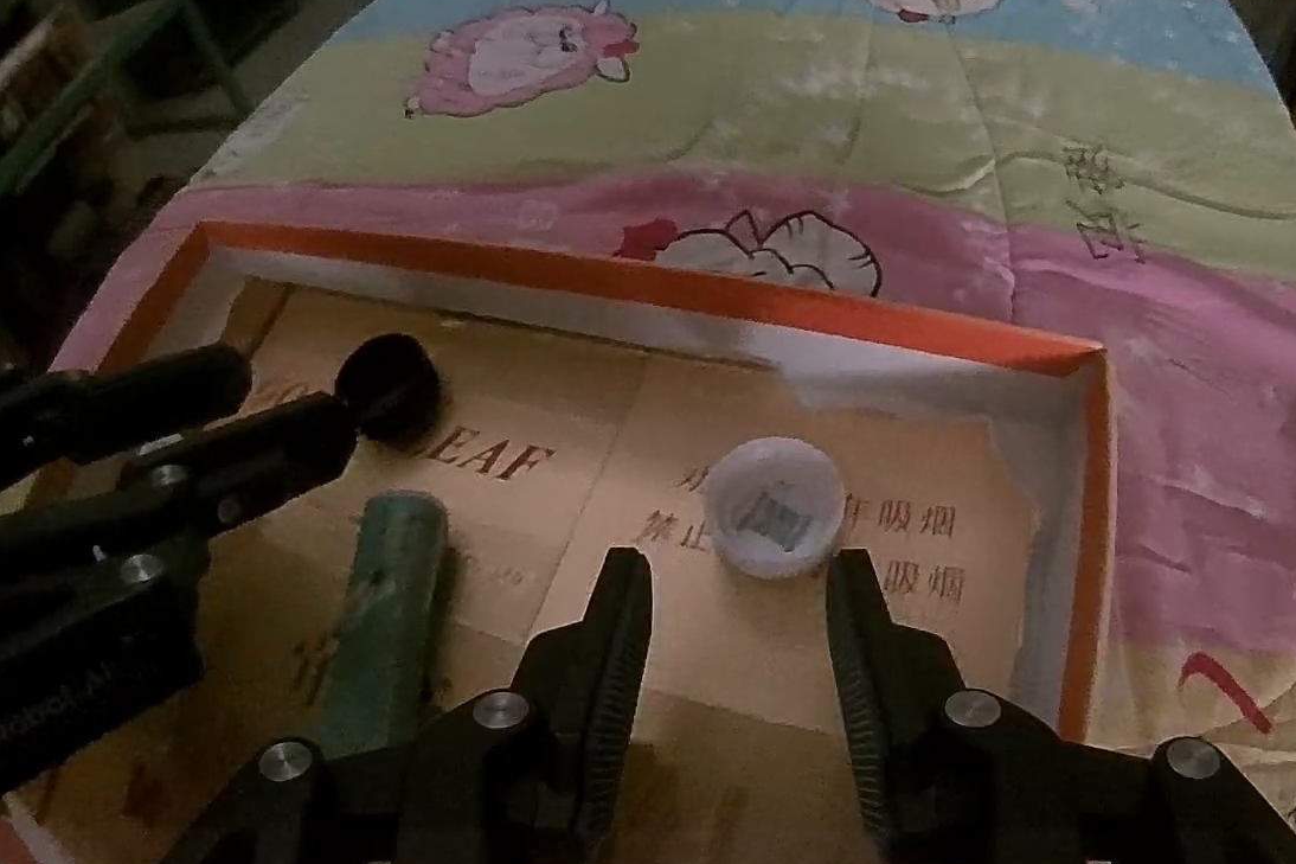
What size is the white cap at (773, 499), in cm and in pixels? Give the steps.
Real size ≈ 3.2 cm
Edges: (773, 437), (773, 578)
Size in the image = 578 - 437 = 141 px
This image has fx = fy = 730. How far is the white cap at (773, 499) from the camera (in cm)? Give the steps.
Depth = focal length × real size / size in the image = 730 × 3.2 / 141 = 16.6 cm
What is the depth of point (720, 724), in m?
0.138
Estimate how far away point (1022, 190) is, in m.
0.227
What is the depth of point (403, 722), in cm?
13.2
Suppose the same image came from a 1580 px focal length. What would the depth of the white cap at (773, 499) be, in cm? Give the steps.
Depth = focal length × real size / size in the image = 1580 × 3.2 / 141 = 35.9 cm
